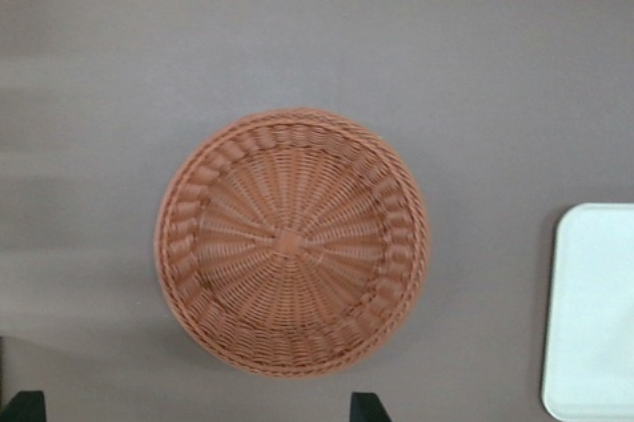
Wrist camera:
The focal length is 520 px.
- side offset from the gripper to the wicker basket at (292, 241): 0.074 m right
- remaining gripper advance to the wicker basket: 0.433 m
